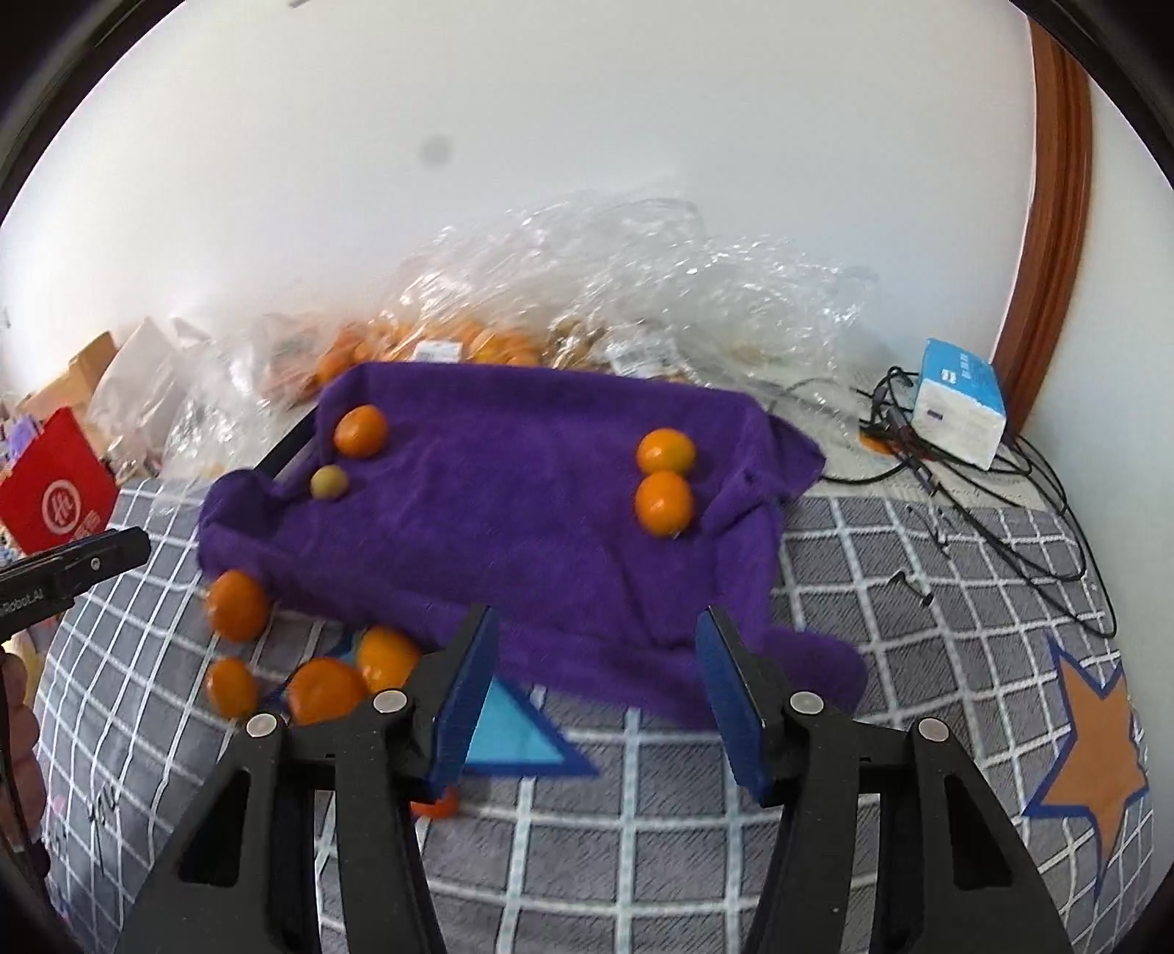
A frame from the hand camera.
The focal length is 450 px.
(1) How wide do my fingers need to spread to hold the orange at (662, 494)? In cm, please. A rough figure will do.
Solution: Approx. 3 cm.
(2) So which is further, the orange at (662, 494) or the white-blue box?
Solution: The white-blue box.
